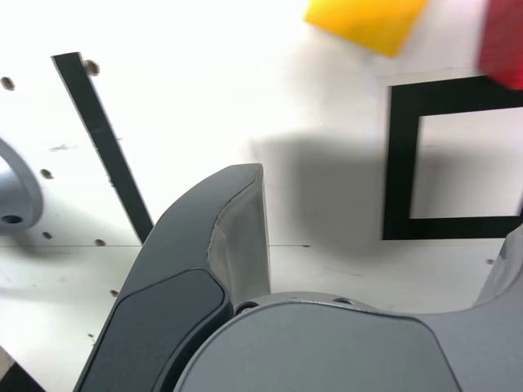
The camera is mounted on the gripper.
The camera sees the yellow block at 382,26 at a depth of 11.9 cm.
